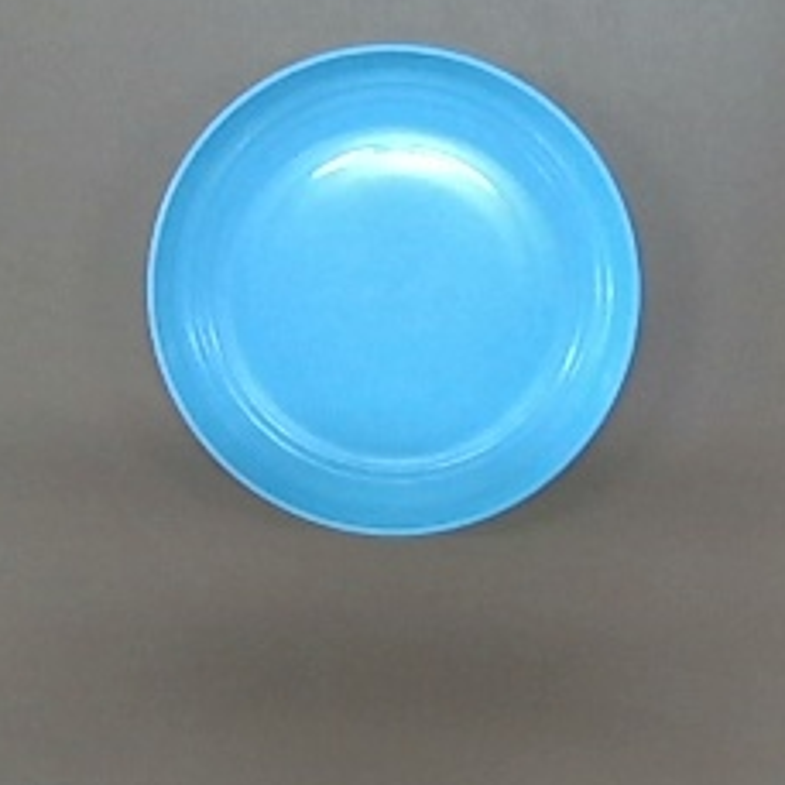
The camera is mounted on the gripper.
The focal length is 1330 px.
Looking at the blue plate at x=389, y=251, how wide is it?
Around 19.7 centimetres
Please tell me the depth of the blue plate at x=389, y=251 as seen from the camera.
Around 54.6 centimetres
